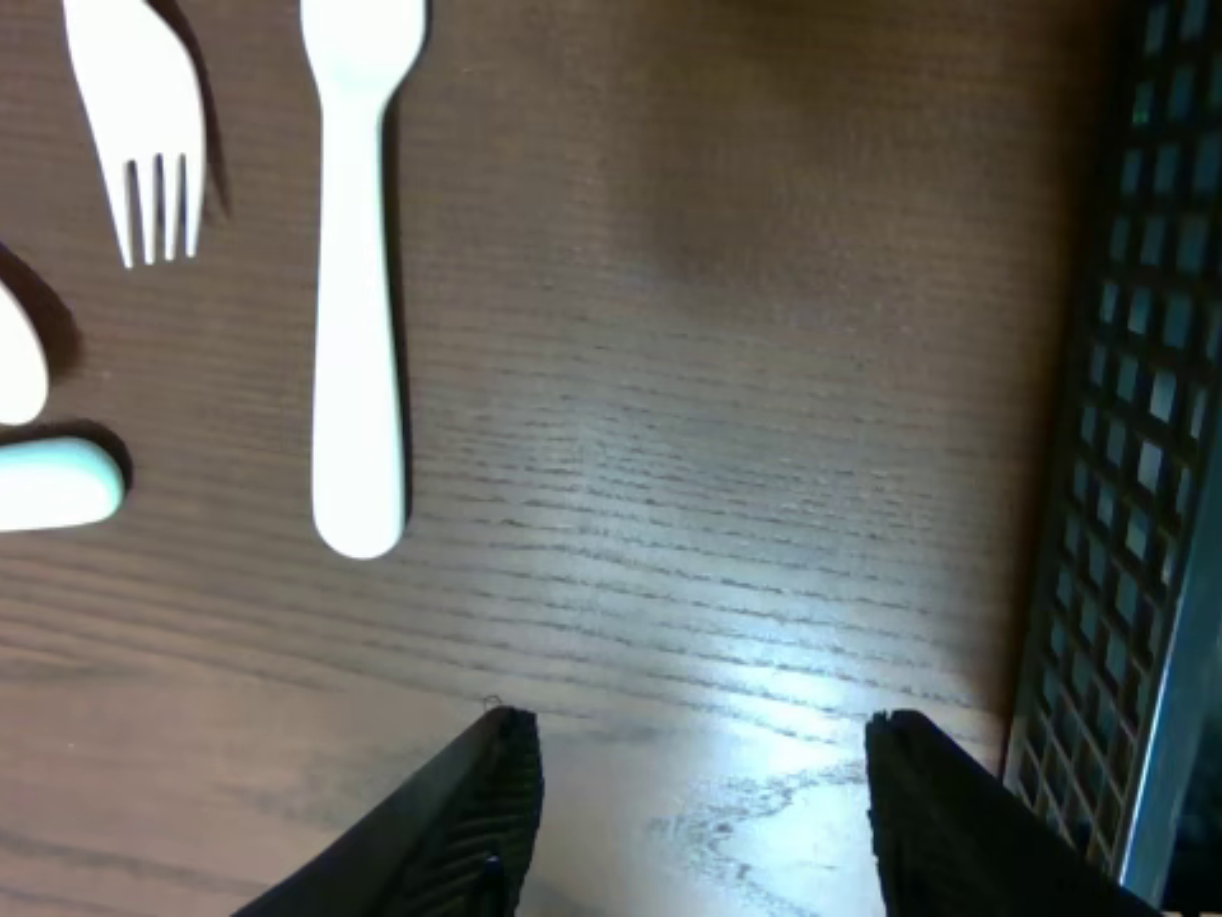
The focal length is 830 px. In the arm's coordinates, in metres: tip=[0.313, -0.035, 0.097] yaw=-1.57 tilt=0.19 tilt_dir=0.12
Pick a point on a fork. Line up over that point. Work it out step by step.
Fork: pixel (141, 103)
Spot straight below the gripper: (701, 482)
Offset right in the image ≈ -0.122 m
Offset up in the image ≈ 0.085 m
Image right, in the arm's axes = (cos(yaw), sin(yaw)) = (cos(-1.57), sin(-1.57)) = (0.001, -1.000)
Image up, in the arm's axes = (-sin(yaw), cos(yaw)) = (1.000, 0.001)
Move = offset right · image right + offset up · image up = -0.122 · (0.001, -1.000) + 0.085 · (1.000, 0.001) = (0.085, 0.122) m
New position = tip + move = (0.313, -0.035) + (0.085, 0.122) = (0.398, 0.087) m
Length of the move = √(0.085² + 0.122²) = 0.149 m
Lined up before the move (within 0.02 m)? 0.149 ≥ 0.02, so no
